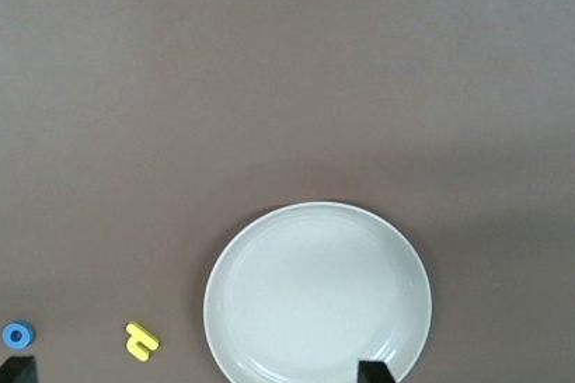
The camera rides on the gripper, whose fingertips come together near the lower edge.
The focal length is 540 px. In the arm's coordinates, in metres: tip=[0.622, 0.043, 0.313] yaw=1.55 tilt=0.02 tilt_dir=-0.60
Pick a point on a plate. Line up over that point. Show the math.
Plate: pixel (319, 307)
Spot straight below the gripper: (224, 196)
Offset right in the picture ≈ 0.084 m
Offset up in the picture ≈ -0.103 m
Picture right, in the arm's axes = (cos(yaw), sin(yaw)) = (cos(1.55), sin(1.55)) = (0.021, 1.000)
Picture up, in the arm's axes = (-sin(yaw), cos(yaw)) = (-1.000, 0.021)
Move = offset right × picture right + offset up × picture up = 0.084 × (0.021, 1.000) + (-0.103) × (-1.000, 0.021) = (0.105, 0.082) m
New position = tip + move = (0.622, 0.043) + (0.105, 0.082) = (0.727, 0.125) m
Length of the move = √(0.105² + 0.082²) = 0.133 m
Already lined up (within 0.02 m)? 0.133 ≥ 0.02, so no
